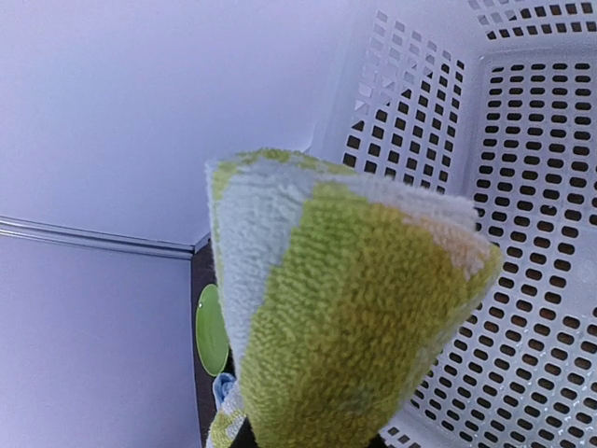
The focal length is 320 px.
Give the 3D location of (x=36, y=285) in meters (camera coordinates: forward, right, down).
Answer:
(0.484, -0.551, 0.130)

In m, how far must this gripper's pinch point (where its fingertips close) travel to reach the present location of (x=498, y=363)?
0.139

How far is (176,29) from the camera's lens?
0.211 metres

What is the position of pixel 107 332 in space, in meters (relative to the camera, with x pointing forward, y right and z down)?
(0.547, -0.408, 0.231)

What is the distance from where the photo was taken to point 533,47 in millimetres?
144

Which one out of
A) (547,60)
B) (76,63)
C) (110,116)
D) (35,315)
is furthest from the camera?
(35,315)

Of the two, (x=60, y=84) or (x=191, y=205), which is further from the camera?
(x=191, y=205)

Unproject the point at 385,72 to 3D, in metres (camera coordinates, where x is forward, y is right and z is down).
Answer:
(0.165, 0.048, -0.086)

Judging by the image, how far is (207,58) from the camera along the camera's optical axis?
0.800 feet

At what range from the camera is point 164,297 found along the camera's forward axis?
0.652m

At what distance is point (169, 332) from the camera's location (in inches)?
24.65

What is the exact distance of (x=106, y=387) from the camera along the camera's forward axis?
1.634ft

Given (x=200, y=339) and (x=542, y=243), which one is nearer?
(x=542, y=243)

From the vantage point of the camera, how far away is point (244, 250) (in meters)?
0.060

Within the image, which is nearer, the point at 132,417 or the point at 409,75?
the point at 409,75

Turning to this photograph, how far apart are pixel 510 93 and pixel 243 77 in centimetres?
22.4

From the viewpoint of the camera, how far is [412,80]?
0.567 feet

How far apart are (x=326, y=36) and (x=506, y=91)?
14.9cm

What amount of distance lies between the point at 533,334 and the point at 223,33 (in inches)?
12.07

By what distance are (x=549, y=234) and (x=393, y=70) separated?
133 mm

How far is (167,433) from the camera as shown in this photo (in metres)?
0.529

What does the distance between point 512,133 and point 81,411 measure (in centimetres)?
77.6

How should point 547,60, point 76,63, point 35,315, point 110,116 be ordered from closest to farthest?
point 547,60
point 76,63
point 110,116
point 35,315

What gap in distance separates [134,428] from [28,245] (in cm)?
44.8

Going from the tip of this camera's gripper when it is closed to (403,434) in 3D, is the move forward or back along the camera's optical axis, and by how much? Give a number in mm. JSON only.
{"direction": "forward", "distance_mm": 84}

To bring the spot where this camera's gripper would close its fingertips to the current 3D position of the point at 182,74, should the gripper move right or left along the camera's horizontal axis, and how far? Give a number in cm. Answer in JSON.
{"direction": "left", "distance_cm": 11.3}

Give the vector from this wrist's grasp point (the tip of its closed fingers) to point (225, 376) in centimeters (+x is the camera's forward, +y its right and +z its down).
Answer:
(32.5, -11.6, 17.1)
